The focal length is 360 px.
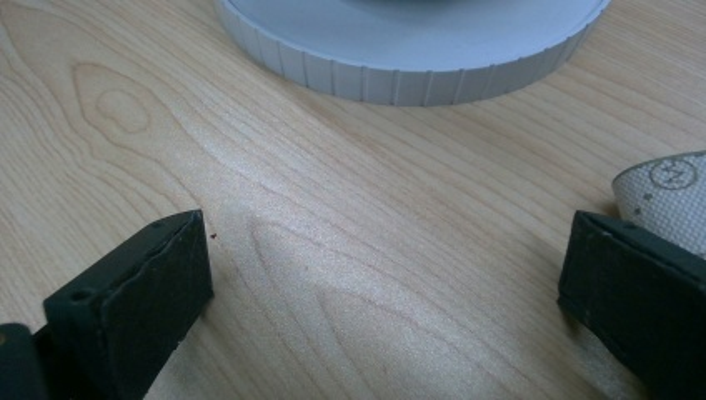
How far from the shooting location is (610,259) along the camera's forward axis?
0.225 feet

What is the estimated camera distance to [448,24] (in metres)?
0.123

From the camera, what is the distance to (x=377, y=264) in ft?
0.322

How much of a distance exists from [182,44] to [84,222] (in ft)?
0.247

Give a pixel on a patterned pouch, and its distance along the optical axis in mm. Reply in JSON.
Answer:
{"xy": [665, 195], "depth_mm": 85}

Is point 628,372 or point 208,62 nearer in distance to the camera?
point 628,372

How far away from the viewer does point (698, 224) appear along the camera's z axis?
0.259 ft

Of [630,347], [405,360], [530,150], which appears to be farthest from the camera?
[530,150]

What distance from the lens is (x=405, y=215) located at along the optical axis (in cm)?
10.5

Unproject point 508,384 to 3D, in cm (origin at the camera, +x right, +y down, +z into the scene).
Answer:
(3.7, 4.4, 8.5)

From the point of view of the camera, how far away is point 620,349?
0.224 feet

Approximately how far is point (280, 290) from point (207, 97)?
0.074 meters

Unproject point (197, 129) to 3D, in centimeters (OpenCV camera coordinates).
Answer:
(-5.1, -2.3, 11.9)

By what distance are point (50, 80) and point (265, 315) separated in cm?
11.9

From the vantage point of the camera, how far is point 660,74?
129mm

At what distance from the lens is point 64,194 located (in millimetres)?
108

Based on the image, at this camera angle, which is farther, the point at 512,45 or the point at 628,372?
the point at 512,45

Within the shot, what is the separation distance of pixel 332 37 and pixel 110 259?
0.306 ft
